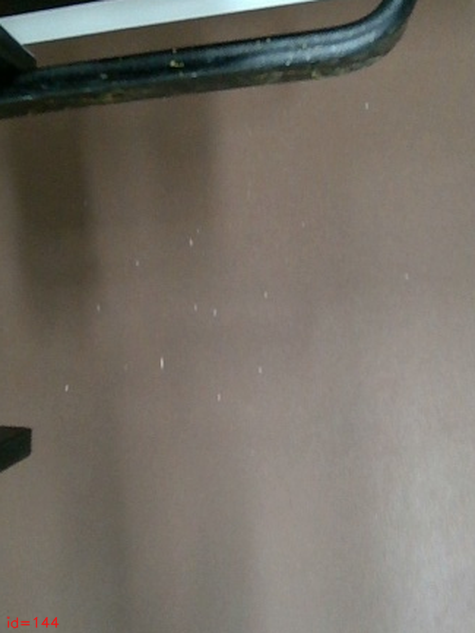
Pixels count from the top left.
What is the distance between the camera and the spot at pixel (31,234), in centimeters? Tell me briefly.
Looks like 29.1 centimeters.
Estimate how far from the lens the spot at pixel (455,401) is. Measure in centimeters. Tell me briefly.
27.0 centimeters from the camera.
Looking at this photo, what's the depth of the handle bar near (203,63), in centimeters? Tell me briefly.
Roughly 12.7 centimeters.
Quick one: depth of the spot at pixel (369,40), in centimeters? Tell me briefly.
12.9 centimeters, roughly.
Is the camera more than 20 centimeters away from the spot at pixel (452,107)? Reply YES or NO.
YES.
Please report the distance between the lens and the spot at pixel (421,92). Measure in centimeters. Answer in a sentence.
The spot at pixel (421,92) sits about 26.6 centimeters away.
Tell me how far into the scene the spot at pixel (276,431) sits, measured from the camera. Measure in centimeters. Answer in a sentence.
The depth is 28.0 centimeters.
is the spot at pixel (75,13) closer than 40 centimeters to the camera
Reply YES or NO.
YES.
